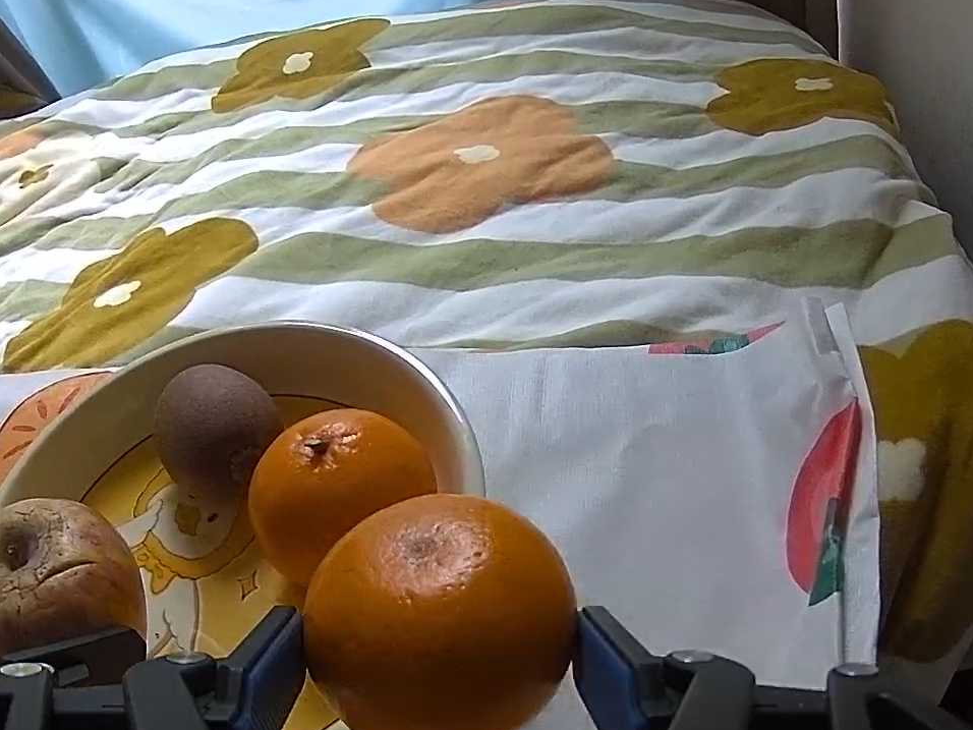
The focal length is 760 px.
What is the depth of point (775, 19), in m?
0.97
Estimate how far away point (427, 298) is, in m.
0.65
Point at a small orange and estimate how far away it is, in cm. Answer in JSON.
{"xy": [442, 613], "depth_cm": 12.1}
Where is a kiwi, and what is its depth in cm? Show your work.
Position in the image: (216, 419)
Edges: (178, 485), (243, 374)
Span in pixels = √((243 - 178)² + (485 - 374)²) = 129 px
True span ≈ 5.0 cm
Distance from the camera = focal length · true span / span in pixels = 760 · 5.0 / 129 = 29.5 cm
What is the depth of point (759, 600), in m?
0.22
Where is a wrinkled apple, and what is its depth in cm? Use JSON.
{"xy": [46, 571], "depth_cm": 19.8}
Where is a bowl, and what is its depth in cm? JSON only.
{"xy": [210, 585], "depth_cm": 26.5}
